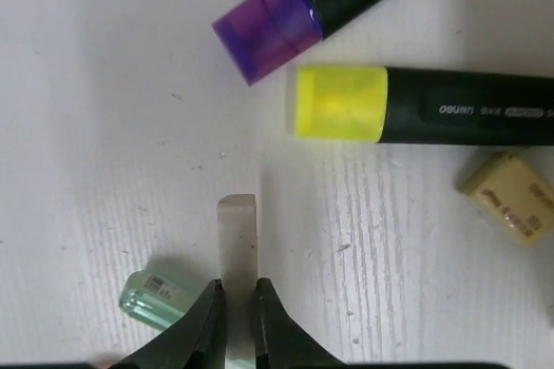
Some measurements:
From the camera, how far is the purple highlighter seen at [282, 22], in centimeters? Digits only.
14.4
Which is farther out, the pale flat strip seen at [236, 227] or the tan eraser seen at [514, 197]?
tan eraser
What's the spatial distance between the yellow highlighter seen at [435, 104] and the pale flat strip seen at [236, 227], in centimeters? Digits only.
8.4
How much length does the tan eraser seen at [514, 197] have, in centimeters? Digits only.
3.5
